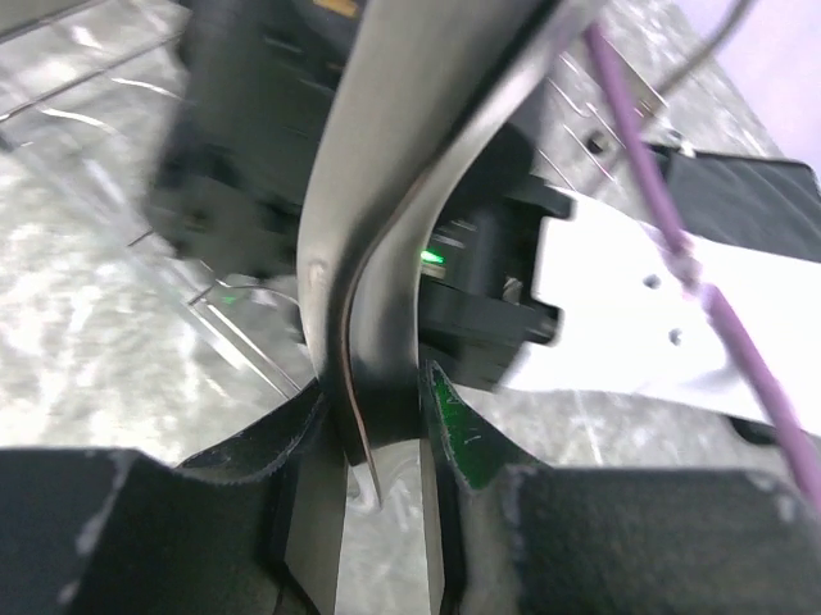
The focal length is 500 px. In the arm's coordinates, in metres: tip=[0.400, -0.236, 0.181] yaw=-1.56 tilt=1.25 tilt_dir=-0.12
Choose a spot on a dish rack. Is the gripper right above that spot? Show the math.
Dish rack: pixel (93, 80)
Spot straight below the gripper: (297, 429)
Gap right in the image ≈ -0.145 m
Gap up in the image ≈ 0.201 m
Image right, in the arm's axes = (cos(yaw), sin(yaw)) = (cos(-1.56), sin(-1.56)) = (0.011, -1.000)
Image up, in the arm's axes = (-sin(yaw), cos(yaw)) = (1.000, 0.011)
Move = gap right × image right + gap up × image up = -0.145 × (0.011, -1.000) + 0.201 × (1.000, 0.011) = (0.199, 0.147) m
Goal = tip + move = (0.400, -0.236) + (0.199, 0.147) = (0.599, -0.089) m
Distance to move = √(0.199² + 0.147²) = 0.247 m
Lined up (within 0.02 m)? 0.247 ≥ 0.02, so no
